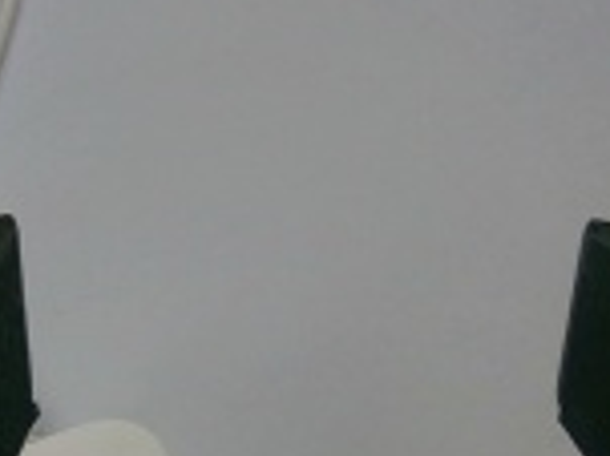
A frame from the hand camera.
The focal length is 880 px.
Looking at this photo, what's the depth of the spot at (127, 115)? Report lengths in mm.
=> 363 millimetres.
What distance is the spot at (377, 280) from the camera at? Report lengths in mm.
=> 303 millimetres.
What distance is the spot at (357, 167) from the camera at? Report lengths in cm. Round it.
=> 34 centimetres.
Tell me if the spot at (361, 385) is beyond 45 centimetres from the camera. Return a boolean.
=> False
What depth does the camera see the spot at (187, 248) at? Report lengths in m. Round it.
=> 0.31 metres.
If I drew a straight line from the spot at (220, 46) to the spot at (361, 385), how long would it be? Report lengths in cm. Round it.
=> 19 centimetres.
